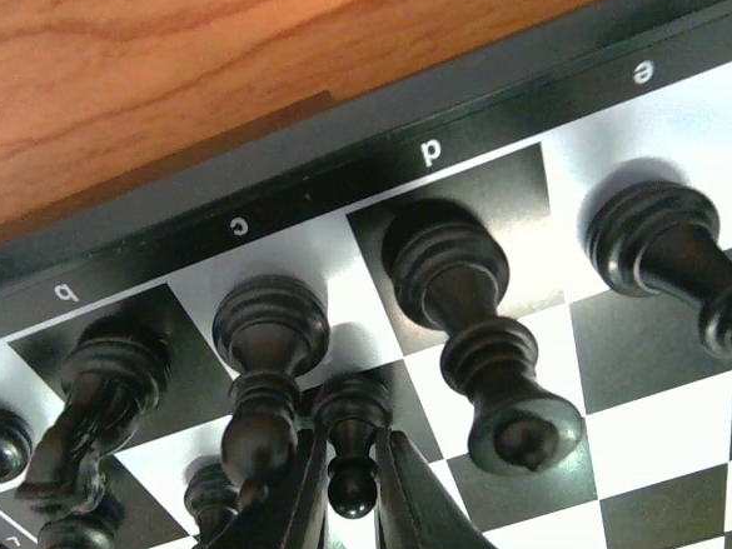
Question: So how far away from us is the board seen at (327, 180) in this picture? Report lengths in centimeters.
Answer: 7.4 centimeters

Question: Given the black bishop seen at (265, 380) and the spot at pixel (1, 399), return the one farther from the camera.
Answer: The spot at pixel (1, 399)

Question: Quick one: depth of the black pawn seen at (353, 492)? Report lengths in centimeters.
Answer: 8.2 centimeters

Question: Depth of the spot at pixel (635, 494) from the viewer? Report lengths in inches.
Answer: 4.8 inches

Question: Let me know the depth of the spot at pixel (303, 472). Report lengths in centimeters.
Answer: 7.1 centimeters

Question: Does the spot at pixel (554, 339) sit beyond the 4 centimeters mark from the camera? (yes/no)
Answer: Yes

